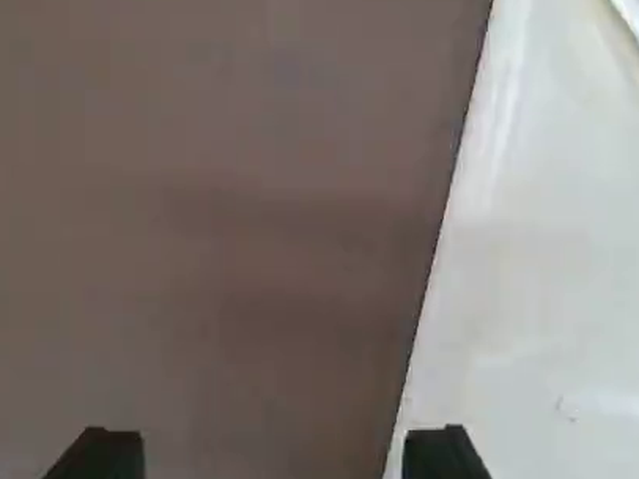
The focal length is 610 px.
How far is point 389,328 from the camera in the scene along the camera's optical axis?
53.8 cm

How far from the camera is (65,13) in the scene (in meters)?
0.486

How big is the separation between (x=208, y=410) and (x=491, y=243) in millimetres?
294

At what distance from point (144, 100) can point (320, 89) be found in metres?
0.145

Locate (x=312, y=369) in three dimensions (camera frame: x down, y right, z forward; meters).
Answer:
(0.117, -0.006, 0.546)

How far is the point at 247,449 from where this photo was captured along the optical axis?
0.562 meters

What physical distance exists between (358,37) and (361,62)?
0.064 feet

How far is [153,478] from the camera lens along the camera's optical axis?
0.567 meters

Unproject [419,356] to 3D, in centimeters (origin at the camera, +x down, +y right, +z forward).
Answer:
(10.5, 8.9, 54.3)

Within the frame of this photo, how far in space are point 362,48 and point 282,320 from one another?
23.9 centimetres

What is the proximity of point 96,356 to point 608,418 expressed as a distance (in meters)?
0.470

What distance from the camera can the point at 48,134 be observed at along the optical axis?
1.659 ft

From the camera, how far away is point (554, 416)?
21.86 inches

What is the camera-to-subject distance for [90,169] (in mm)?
511

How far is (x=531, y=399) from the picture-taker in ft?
1.811

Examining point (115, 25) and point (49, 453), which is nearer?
point (115, 25)

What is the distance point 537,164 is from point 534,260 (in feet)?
0.271

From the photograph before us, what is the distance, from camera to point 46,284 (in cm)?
53.2

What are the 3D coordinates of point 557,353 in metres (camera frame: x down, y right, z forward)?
(0.102, 0.213, 0.542)
